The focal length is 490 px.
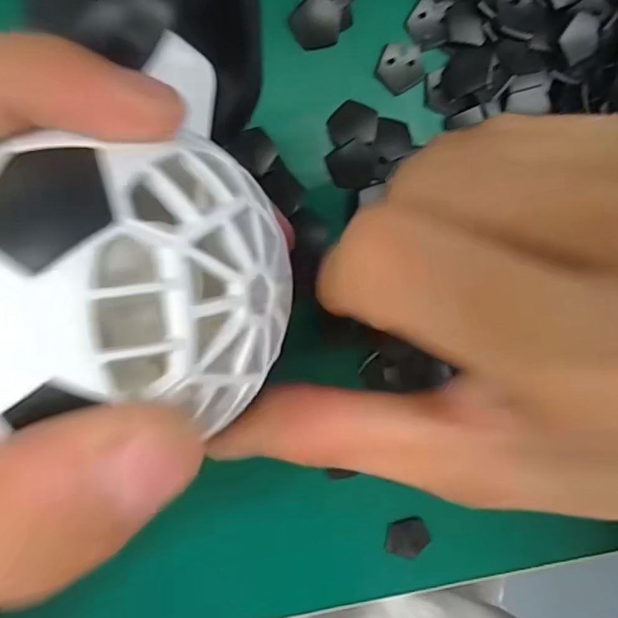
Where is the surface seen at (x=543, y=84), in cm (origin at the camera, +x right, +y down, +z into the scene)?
(9.1, -8.8, 19.0)

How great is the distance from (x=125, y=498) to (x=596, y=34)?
222 mm

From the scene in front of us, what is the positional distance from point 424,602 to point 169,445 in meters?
0.280

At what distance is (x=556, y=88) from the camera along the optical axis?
0.190 m

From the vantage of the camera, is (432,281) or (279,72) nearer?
(432,281)

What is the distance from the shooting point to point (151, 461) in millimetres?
65

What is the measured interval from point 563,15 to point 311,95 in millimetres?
99

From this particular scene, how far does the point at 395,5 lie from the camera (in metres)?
0.186

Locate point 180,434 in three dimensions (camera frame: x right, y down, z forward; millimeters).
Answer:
(-18, 17, 69)

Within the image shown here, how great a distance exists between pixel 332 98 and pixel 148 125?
0.449 ft

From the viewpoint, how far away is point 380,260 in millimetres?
73

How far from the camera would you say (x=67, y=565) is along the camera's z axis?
65 mm

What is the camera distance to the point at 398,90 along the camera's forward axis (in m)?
0.192

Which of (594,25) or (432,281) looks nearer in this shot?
(432,281)

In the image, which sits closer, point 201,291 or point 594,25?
point 201,291

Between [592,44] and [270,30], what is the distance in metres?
0.124

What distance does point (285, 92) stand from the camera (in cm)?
18.5

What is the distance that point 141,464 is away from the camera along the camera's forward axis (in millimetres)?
64

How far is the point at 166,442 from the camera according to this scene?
0.220 ft

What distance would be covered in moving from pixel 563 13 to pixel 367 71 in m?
0.075

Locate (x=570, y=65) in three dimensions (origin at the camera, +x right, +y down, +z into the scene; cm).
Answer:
(10.0, -9.4, 18.6)
